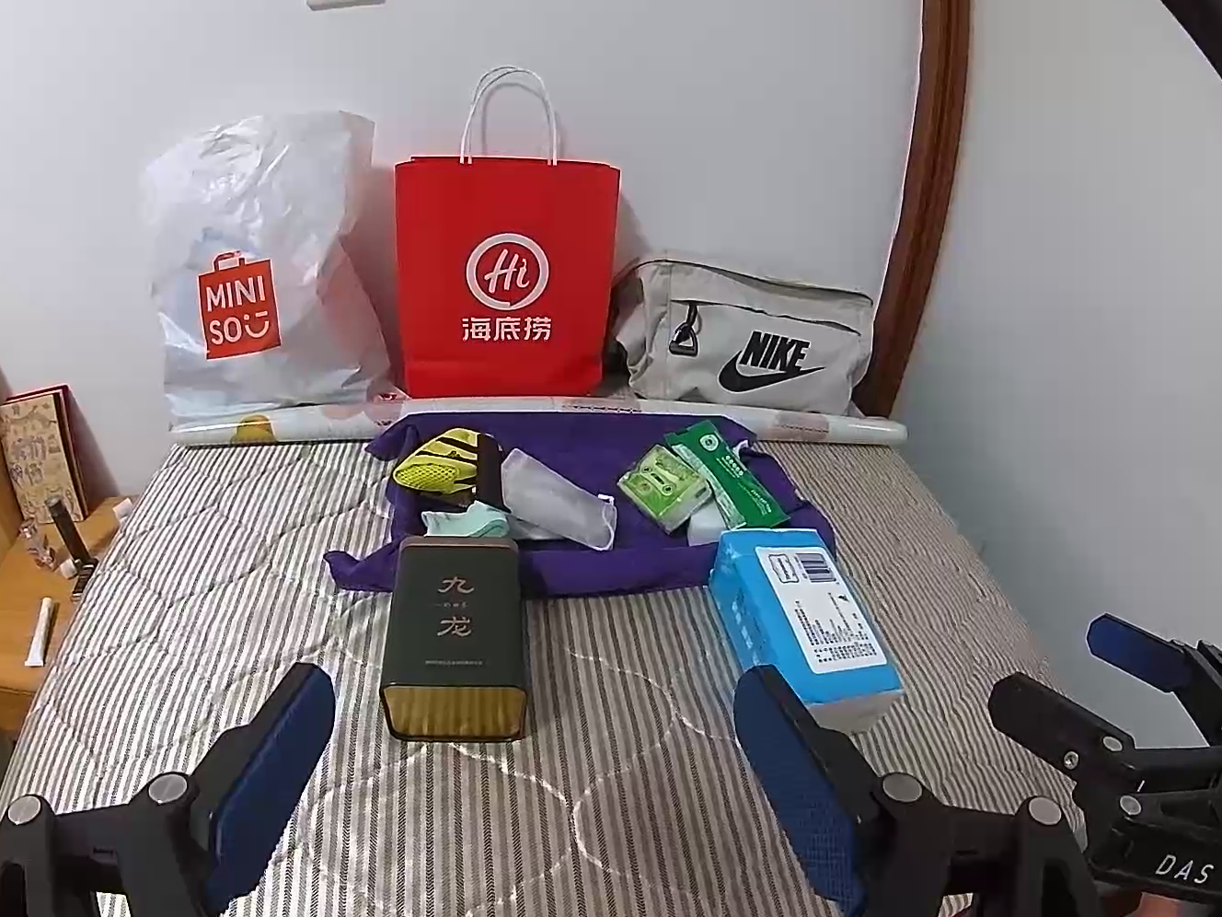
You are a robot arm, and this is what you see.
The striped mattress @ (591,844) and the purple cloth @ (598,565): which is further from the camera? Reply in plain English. The purple cloth, I'd say.
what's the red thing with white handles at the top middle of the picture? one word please bag
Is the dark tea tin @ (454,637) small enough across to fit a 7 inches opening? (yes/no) Yes
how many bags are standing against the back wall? there are three bags.
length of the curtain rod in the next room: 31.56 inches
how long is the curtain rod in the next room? the curtain rod is 31.56 inches long.
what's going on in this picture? robot gripper jaws are reaching over a striped, quilted bed covering with a tin, a blue package and small items on a cloth, and there are three bags along the wall.
